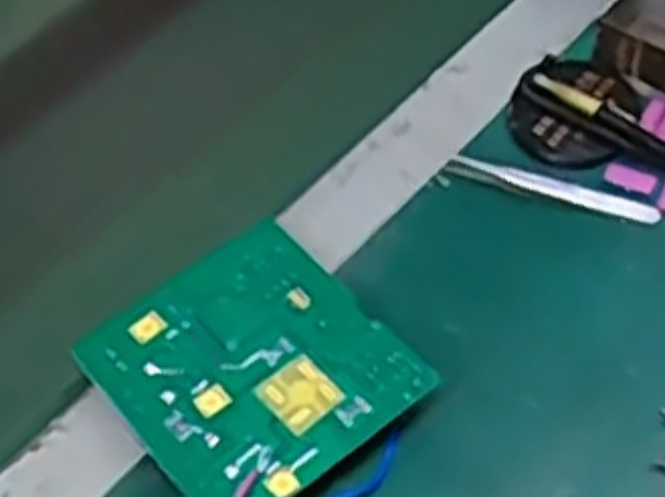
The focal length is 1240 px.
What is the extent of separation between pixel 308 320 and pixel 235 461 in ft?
0.245

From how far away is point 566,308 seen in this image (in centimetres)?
58.5

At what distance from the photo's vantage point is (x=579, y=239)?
0.610 meters

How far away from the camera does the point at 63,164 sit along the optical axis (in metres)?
0.745

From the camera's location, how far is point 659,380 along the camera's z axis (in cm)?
55.6

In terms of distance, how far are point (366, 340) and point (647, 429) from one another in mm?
130

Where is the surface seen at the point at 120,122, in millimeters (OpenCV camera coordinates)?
(-127, -76, 750)

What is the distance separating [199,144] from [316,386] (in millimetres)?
259

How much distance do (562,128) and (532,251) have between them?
0.072 meters

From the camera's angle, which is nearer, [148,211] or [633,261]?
[633,261]

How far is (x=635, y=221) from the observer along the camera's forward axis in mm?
607

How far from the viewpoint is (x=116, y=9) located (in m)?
0.744

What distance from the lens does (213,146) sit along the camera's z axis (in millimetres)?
764

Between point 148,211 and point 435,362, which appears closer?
point 435,362

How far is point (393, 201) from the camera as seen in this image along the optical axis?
2.099 ft

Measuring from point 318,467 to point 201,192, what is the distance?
281mm

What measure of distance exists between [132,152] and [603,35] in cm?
29.1

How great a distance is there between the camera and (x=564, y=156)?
0.630 m

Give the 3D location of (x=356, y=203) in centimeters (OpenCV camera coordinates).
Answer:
(1.3, -2.4, 64.4)

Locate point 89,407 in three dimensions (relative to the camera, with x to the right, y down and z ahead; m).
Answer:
(-0.111, 0.073, 0.584)

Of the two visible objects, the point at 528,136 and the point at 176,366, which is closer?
the point at 176,366

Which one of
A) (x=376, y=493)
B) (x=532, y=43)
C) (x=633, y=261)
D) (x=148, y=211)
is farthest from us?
(x=148, y=211)

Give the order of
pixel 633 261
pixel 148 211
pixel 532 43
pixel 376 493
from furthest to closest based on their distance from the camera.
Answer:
pixel 148 211, pixel 532 43, pixel 633 261, pixel 376 493
